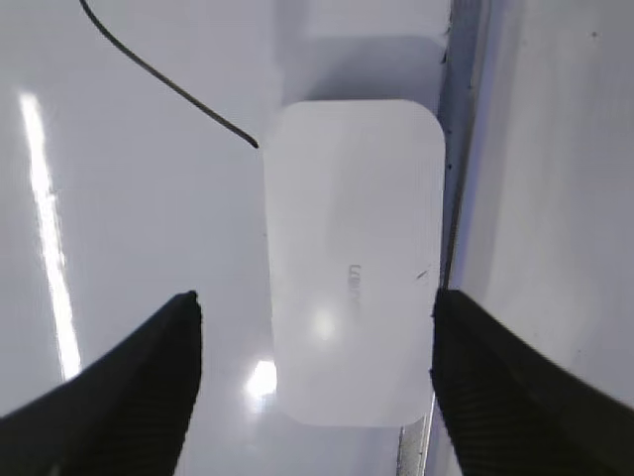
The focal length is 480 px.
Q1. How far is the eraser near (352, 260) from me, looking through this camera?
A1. 17.9 centimeters

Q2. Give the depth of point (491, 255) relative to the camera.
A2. 21.2 centimeters

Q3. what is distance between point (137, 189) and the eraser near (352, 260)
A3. 10.0 centimeters

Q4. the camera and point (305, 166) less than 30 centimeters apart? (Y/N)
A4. Y

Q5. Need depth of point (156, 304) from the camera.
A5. 22.9 centimeters

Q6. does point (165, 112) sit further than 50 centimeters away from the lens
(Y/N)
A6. N

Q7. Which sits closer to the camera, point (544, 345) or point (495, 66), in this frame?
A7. Point (495, 66)

